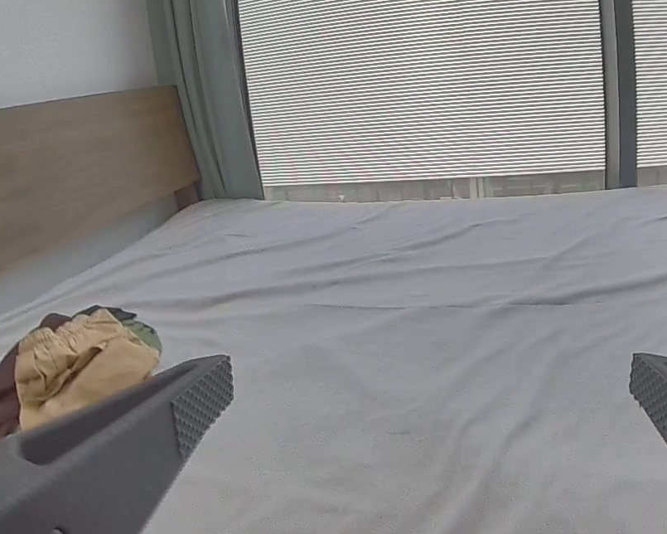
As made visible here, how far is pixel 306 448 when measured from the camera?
23.14 inches

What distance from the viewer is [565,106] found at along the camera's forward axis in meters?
1.261

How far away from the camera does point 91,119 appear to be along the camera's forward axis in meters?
1.266

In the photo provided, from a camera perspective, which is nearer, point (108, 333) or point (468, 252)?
point (108, 333)

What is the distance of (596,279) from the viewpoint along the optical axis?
2.532 feet

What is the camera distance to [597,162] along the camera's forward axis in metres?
1.305

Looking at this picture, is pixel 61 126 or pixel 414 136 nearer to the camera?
pixel 61 126

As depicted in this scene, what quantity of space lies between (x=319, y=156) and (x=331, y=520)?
1.345 m

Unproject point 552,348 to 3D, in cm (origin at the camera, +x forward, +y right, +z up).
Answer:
(63.7, 33.6, -14.4)

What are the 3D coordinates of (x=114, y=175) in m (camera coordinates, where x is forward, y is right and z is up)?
(1.367, -0.730, 0.264)

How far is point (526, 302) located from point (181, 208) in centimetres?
139.5

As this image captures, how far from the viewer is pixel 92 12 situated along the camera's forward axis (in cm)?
124.6

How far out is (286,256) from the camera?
45.64 inches

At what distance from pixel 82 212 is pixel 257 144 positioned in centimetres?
71.3

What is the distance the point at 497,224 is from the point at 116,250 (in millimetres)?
1229

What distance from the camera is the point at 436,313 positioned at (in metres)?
0.803

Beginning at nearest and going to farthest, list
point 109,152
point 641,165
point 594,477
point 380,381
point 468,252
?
1. point 594,477
2. point 380,381
3. point 468,252
4. point 641,165
5. point 109,152

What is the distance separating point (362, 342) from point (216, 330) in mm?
300

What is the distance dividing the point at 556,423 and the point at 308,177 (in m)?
1.346

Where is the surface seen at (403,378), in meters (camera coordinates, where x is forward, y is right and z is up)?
(0.668, 0.101, -0.173)

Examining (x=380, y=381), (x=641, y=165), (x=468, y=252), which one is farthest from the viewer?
(x=641, y=165)

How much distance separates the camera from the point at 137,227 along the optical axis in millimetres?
1528
